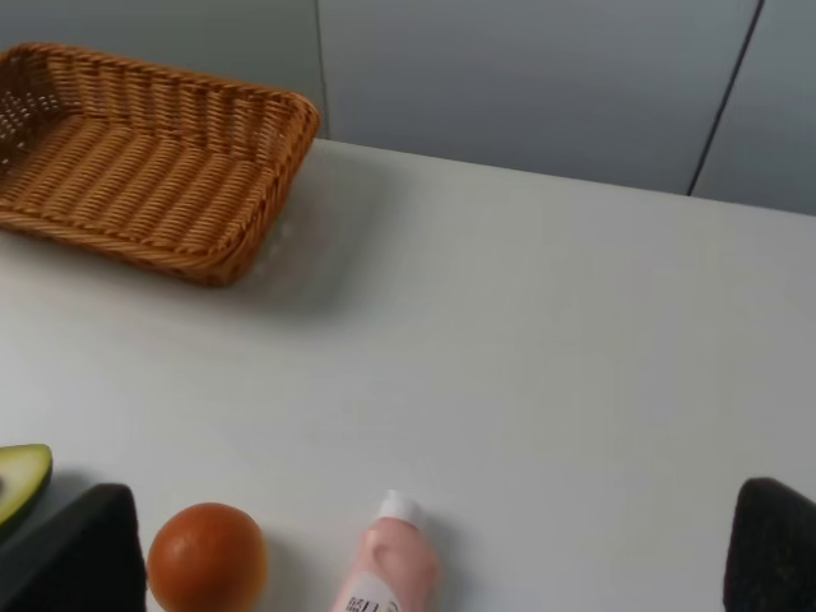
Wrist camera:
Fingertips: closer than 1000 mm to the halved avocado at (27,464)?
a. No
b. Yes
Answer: b.
